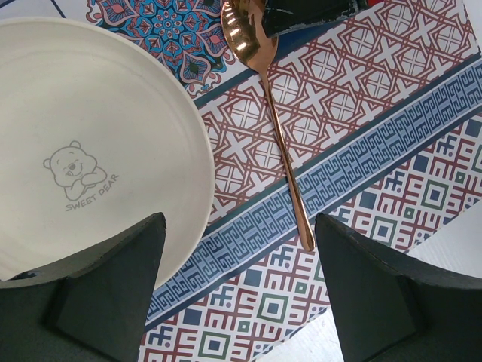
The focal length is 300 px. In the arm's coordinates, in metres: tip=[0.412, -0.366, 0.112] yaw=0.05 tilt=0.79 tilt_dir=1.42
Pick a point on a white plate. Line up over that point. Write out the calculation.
White plate: at (91, 105)
Going straight down, the gripper lands at: (218, 193)
Error right in the picture: about -0.091 m
Error up in the picture: about 0.067 m
Picture right, in the arm's axes = (cos(yaw), sin(yaw)) = (cos(0.05), sin(0.05)) = (0.999, 0.050)
Picture up, in the arm's axes = (-sin(yaw), cos(yaw)) = (-0.050, 0.999)
Move = error right * picture right + error up * picture up = -0.091 * (0.999, 0.050) + 0.067 * (-0.050, 0.999) = (-0.094, 0.062) m
New position = tip + move = (0.412, -0.366) + (-0.094, 0.062) = (0.318, -0.304) m
Distance to move = sqrt((-0.094)^2 + 0.062^2) = 0.113 m
Lined up to begin with (within 0.02 m)? 0.113 >= 0.02, so no
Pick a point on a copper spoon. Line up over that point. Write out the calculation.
Copper spoon: at (242, 15)
Going straight down, the gripper lands at: (218, 193)
Error right in the picture: about 0.018 m
Error up in the picture: about 0.135 m
Picture right, in the arm's axes = (cos(yaw), sin(yaw)) = (cos(0.05), sin(0.05)) = (0.999, 0.050)
Picture up, in the arm's axes = (-sin(yaw), cos(yaw)) = (-0.050, 0.999)
Move = error right * picture right + error up * picture up = 0.018 * (0.999, 0.050) + 0.135 * (-0.050, 0.999) = (0.011, 0.136) m
New position = tip + move = (0.412, -0.366) + (0.011, 0.136) = (0.423, -0.230) m
Distance to move = sqrt(0.011^2 + 0.136^2) = 0.136 m
Lined up to begin with (within 0.02 m)? 0.136 >= 0.02, so no
